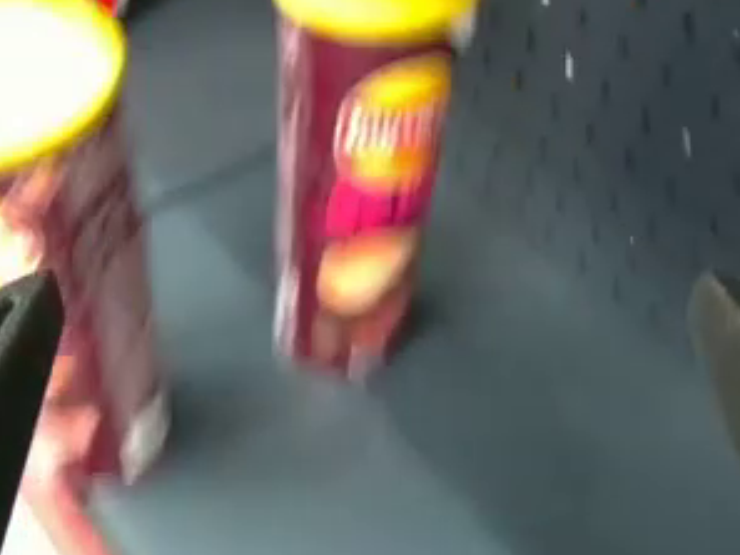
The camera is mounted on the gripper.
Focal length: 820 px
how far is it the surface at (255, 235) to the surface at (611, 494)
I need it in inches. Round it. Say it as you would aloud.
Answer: Nine inches
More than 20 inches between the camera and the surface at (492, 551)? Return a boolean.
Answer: False
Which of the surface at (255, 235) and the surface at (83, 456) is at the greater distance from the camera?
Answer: The surface at (255, 235)
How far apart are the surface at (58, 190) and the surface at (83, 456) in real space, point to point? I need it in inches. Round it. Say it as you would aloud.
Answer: Six inches
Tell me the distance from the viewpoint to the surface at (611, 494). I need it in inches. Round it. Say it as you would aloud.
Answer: Fifteen inches
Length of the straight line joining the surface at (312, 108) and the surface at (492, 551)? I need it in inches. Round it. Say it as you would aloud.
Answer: Eight inches
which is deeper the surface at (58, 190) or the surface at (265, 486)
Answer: The surface at (265, 486)
